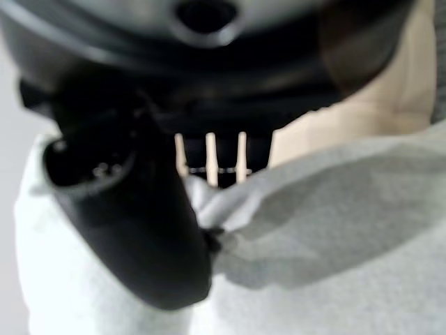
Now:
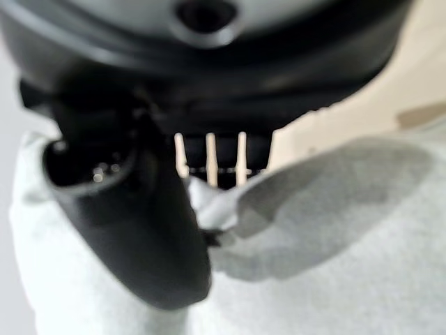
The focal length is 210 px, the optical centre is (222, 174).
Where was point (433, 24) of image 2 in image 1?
hidden
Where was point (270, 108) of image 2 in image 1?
on the gripper
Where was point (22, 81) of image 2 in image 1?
on the gripper
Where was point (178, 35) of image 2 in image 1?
on the gripper
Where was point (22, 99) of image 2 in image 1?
on the gripper
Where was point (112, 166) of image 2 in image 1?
on the gripper
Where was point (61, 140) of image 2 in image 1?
on the gripper
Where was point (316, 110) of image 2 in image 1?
on the gripper
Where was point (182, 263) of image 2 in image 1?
on the gripper
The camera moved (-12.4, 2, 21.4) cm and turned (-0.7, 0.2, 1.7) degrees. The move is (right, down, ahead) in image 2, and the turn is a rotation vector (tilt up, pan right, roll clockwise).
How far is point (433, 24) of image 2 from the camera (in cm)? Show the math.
Match in image 1: hidden, so can't triangulate
Depth ~ 19.8 cm
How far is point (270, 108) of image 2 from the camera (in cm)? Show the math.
Match in image 1: it moves with the camera, so can't triangulate
Depth ~ 6.0 cm
